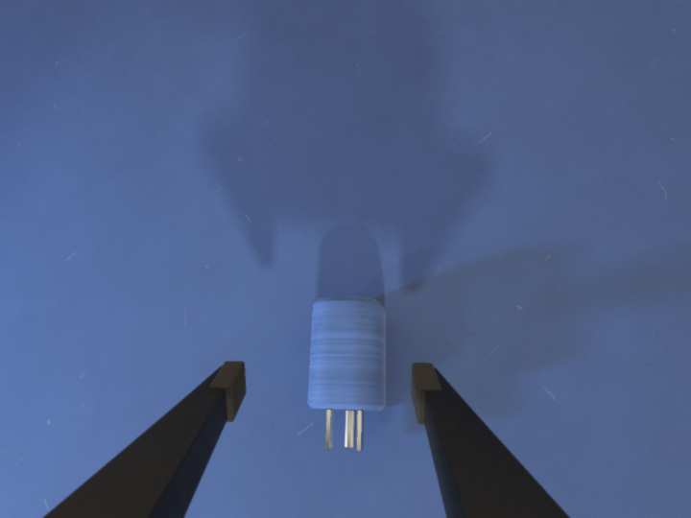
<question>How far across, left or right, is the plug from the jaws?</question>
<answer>right by 0.007 m</answer>
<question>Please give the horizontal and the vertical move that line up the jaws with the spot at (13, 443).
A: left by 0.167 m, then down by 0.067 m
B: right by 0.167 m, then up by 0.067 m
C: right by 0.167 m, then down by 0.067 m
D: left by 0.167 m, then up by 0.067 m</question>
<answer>A</answer>
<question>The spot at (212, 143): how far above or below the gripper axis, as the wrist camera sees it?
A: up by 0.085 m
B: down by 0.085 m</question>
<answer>A</answer>
